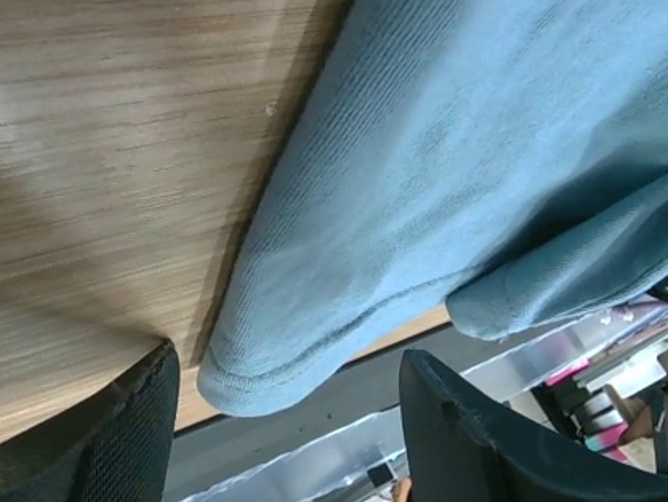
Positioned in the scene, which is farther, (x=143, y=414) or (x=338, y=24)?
(x=143, y=414)

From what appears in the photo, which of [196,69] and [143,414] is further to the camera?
[143,414]

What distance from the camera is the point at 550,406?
14.565 ft

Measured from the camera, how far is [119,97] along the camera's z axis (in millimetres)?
74

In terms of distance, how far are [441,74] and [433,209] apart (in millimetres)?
48

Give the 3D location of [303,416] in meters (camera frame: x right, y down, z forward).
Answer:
(-0.014, 0.074, 0.280)

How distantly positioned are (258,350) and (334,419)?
18.3 cm

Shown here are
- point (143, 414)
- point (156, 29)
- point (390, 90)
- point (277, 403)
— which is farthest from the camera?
point (277, 403)

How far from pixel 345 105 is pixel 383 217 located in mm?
42

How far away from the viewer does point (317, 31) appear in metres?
0.081

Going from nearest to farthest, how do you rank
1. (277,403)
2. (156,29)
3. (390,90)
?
(156,29)
(390,90)
(277,403)

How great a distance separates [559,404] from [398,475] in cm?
401.4

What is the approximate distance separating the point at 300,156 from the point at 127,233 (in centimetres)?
3.0

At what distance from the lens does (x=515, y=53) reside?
4.04 inches

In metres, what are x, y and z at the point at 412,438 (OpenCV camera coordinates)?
(0.016, 0.039, 0.130)

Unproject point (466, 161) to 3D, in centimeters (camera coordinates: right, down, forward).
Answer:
(2.6, -1.8, 12.7)

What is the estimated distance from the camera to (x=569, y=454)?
0.082 meters

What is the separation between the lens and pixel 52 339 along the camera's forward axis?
11.5 cm

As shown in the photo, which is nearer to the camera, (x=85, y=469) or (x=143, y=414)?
(x=85, y=469)

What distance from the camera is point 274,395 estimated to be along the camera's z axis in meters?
0.163

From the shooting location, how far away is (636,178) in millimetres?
165

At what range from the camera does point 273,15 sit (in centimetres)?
7.5

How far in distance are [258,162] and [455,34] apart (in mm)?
35
